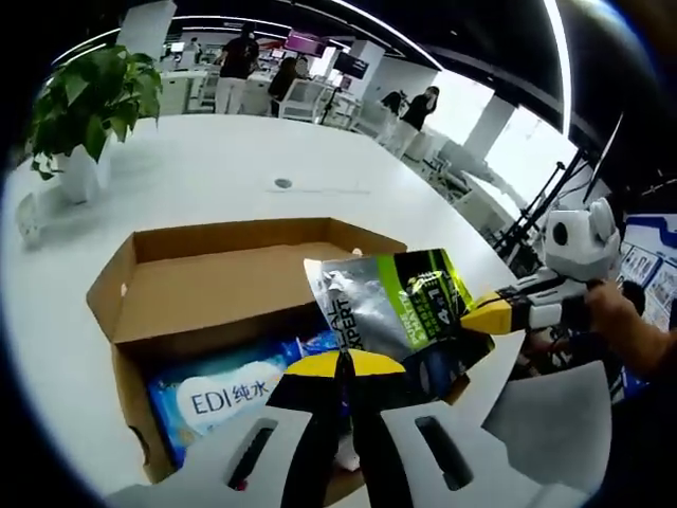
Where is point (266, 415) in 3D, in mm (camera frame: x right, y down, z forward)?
(-26, 52, 54)

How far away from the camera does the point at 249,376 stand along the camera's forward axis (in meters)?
0.166

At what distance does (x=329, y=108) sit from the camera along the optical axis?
357.8cm

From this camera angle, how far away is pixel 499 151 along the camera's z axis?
366.0cm

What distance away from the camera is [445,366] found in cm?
15.1

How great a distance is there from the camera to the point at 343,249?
33.1 centimetres

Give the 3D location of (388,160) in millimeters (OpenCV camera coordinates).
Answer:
(189, -411, 930)

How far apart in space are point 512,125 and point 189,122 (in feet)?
18.056

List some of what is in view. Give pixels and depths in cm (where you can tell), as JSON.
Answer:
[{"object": "blue wipes pack", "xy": [220, 389], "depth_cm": 14.6}, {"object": "open cardboard shoe box", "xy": [212, 277], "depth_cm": 20.2}, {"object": "white table", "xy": [222, 169], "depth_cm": 42.1}, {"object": "grey chair", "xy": [550, 415]}, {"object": "potted plant", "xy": [83, 104]}]

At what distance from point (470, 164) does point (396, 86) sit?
130.08 inches

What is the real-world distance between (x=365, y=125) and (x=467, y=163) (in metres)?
2.606

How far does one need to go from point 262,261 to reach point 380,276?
158 millimetres

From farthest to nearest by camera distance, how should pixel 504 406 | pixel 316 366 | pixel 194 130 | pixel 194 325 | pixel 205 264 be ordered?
1. pixel 194 130
2. pixel 504 406
3. pixel 205 264
4. pixel 194 325
5. pixel 316 366

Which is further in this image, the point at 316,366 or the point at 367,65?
the point at 367,65

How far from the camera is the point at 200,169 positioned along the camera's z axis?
39.3cm

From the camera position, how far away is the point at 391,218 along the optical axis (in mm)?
545

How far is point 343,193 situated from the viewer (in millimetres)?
538

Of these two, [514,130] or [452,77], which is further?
[452,77]
